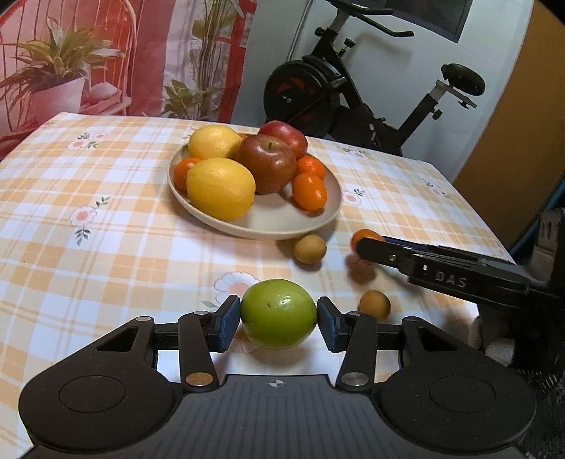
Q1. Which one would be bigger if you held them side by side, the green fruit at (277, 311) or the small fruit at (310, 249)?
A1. green fruit

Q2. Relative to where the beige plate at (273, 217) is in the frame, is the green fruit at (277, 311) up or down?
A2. down

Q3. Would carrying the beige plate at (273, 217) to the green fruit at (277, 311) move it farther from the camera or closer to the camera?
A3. closer

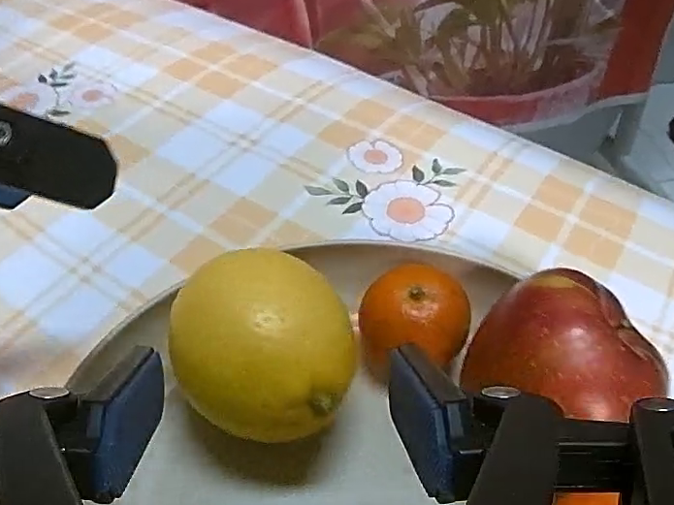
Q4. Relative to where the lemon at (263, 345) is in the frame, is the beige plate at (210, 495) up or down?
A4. down

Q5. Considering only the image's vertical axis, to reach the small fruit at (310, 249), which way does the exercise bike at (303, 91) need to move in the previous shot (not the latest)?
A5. down

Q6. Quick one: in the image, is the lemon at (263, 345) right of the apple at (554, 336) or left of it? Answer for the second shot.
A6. left

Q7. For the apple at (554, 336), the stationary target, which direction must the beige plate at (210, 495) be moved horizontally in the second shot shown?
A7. right

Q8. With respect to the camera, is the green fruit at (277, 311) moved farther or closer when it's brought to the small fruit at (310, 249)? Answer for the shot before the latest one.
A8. farther

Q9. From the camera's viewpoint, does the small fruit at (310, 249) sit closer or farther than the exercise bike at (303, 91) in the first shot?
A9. closer

